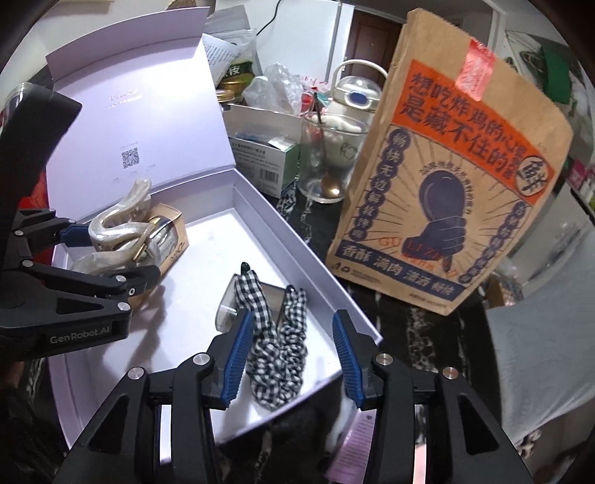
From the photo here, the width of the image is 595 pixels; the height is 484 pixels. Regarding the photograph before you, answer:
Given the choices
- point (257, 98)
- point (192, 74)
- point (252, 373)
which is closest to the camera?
point (252, 373)

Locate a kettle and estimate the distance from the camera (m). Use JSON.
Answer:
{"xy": [357, 92], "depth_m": 0.266}

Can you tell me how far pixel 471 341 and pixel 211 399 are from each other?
0.27 metres

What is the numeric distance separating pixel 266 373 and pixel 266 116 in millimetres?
278

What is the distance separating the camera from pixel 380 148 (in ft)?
0.42

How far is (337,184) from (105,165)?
29.4cm

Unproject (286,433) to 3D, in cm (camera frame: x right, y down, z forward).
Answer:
(-0.5, 13.2, 13.0)

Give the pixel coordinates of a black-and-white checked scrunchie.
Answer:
(279, 334)

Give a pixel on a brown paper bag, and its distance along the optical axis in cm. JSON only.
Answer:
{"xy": [446, 167], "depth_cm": 12.0}

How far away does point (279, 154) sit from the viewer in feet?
0.84

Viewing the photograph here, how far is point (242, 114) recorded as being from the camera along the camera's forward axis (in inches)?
10.25

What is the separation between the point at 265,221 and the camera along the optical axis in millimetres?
214

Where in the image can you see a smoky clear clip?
(231, 308)

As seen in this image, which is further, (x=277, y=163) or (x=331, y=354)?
(x=277, y=163)

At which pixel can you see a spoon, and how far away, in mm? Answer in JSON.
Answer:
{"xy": [330, 185], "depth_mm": 305}

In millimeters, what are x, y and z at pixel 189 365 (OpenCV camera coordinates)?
(-38, 41, 72)

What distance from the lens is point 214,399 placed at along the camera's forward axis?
0.06 meters

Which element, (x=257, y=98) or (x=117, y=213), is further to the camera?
(x=257, y=98)

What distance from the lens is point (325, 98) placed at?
529 mm

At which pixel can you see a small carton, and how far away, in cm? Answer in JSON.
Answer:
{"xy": [263, 160], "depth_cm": 27.1}

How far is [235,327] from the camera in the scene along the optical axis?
0.10 m

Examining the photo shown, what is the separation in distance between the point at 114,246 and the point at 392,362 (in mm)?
185

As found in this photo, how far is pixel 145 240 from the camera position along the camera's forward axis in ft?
0.49
